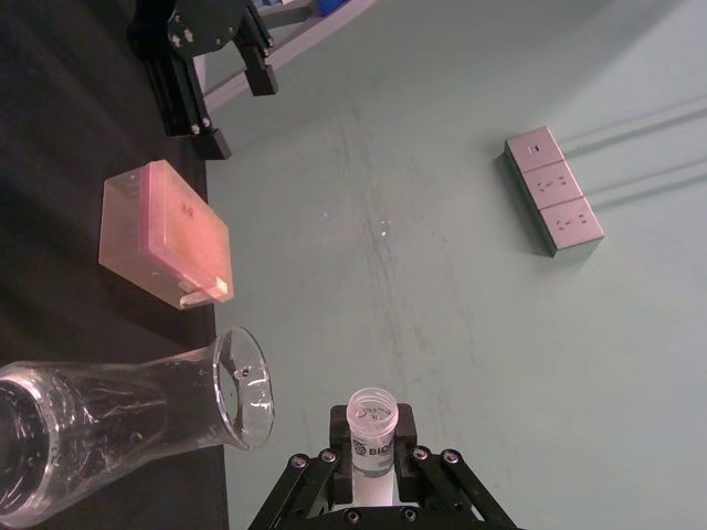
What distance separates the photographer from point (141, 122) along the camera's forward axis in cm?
42.8

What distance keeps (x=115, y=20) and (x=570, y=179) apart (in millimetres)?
732

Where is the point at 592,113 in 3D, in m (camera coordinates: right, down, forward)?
(0.481, -0.305, 0.861)

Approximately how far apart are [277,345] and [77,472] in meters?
0.672

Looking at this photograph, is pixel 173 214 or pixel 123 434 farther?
pixel 173 214

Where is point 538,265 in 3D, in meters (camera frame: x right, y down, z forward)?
(0.333, 0.000, 0.773)

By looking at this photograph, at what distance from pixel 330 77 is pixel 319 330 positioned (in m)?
0.612

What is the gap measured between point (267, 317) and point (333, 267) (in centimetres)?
15.8

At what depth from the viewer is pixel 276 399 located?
0.780 m

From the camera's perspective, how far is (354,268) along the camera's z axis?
840 mm

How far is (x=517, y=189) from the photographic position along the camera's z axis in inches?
32.82

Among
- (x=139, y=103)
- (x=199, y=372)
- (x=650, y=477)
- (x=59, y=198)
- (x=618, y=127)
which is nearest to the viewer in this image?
(x=199, y=372)

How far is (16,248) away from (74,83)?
0.162m

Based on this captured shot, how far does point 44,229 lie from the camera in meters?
0.280

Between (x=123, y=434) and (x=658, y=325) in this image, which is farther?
(x=658, y=325)

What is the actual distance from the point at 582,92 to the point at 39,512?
3.393 feet

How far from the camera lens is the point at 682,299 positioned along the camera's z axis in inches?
27.76

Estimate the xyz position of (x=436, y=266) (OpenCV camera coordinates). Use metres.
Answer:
(0.158, 0.002, 0.810)

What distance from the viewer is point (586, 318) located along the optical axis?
0.724 metres

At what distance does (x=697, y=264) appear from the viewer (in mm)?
720

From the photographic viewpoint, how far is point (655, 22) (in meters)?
0.905

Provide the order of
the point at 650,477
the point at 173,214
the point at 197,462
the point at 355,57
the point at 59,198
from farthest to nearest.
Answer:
the point at 355,57 → the point at 650,477 → the point at 197,462 → the point at 173,214 → the point at 59,198

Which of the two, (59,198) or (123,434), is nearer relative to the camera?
(123,434)
